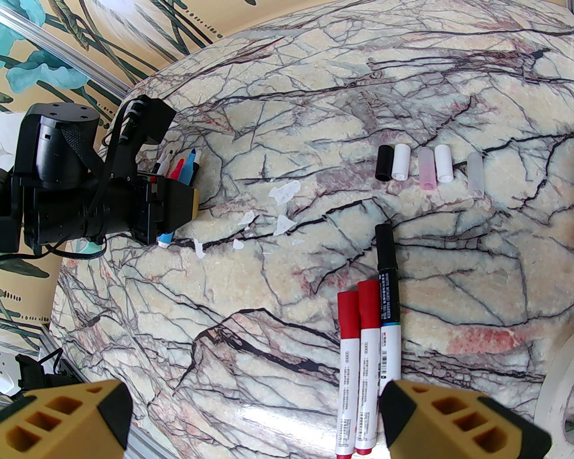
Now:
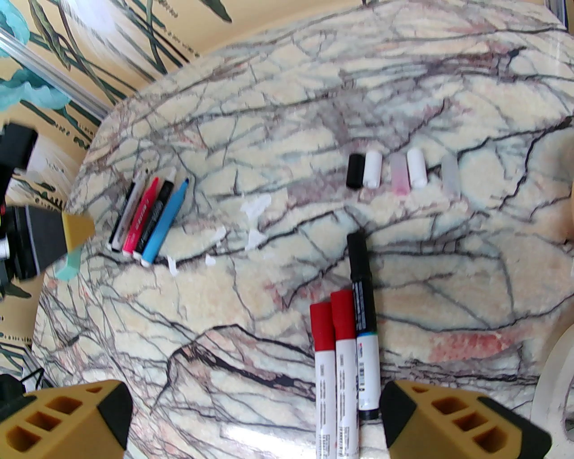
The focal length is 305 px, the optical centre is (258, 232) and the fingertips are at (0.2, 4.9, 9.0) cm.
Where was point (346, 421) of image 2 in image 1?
[367, 406]
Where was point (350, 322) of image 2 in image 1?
[376, 311]
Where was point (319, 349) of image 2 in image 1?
[344, 337]
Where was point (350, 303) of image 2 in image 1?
[376, 293]
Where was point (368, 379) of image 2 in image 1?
[390, 367]
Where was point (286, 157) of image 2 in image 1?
[315, 144]
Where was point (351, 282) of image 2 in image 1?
[378, 272]
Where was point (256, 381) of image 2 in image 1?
[281, 365]
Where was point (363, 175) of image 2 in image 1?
[392, 167]
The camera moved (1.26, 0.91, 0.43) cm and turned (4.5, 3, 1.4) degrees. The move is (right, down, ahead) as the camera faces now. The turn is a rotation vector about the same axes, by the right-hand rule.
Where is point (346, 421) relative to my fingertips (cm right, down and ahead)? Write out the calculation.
Same point in image 1: (367, 406)
Lens distortion: too large to triangulate
Depth ≈ 17.3 cm
Right of the camera ≈ 6.2 cm
Down from the camera ≈ 13.2 cm
From the fingertips = (right, down, depth) − fingertips = (6.2, 13.2, 17.3) − (0.2, 4.9, 9.0) = (6.0, 8.3, 8.3) cm
Would closing now pinch that exact spot? no
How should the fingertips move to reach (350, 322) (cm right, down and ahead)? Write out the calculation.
Same point in image 1: (376, 311)
Lens distortion: too large to triangulate
Depth ≈ 20.4 cm
Right of the camera ≈ 6.6 cm
Down from the camera ≈ 6.5 cm
From the fingertips = (right, down, depth) − fingertips = (6.6, 6.5, 20.4) − (0.2, 4.9, 9.0) = (6.4, 1.6, 11.4) cm
Would closing now pinch that exact spot? no
